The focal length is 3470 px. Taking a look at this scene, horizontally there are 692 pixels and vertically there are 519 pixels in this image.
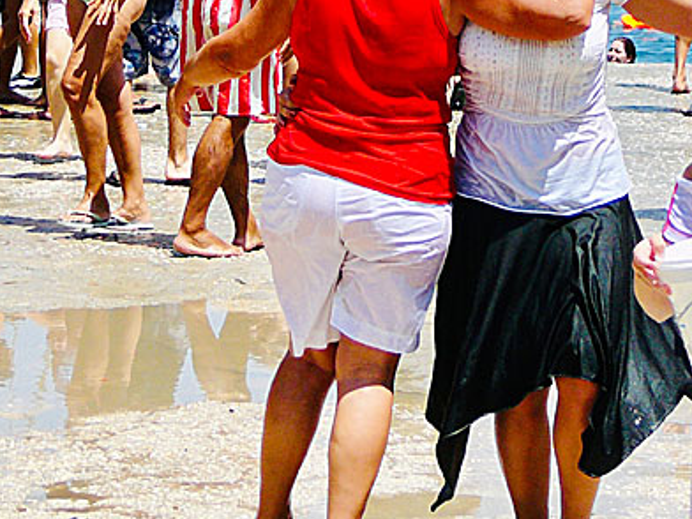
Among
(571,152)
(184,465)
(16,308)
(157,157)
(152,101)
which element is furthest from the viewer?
(152,101)

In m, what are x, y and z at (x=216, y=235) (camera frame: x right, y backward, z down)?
(-0.54, -14.46, -0.10)

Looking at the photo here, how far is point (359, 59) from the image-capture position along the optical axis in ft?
24.3

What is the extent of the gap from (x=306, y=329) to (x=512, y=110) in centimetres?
67

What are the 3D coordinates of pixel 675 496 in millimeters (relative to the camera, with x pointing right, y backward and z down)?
(825, -8743, 595)

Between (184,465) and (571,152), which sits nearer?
(571,152)

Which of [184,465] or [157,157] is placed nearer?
[184,465]

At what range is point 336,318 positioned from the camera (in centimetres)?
748

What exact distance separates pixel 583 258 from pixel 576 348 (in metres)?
0.19

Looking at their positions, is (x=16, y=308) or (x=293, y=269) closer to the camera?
(x=293, y=269)

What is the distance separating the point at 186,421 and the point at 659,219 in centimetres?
557

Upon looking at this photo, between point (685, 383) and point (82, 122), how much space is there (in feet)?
25.6

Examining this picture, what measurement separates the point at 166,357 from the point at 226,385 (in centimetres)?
61

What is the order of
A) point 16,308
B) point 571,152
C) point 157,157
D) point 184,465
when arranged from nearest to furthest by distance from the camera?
point 571,152, point 184,465, point 16,308, point 157,157

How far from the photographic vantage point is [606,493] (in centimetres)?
881

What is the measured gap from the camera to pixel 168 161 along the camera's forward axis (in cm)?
1699

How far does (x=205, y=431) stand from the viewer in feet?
32.0

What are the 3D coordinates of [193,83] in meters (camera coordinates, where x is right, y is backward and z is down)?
(-0.36, -8.18, -0.41)

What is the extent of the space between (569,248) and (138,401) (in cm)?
326

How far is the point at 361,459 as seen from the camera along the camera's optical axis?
290 inches

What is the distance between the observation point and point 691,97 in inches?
854

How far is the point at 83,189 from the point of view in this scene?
16.7 metres

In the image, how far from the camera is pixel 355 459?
7360mm
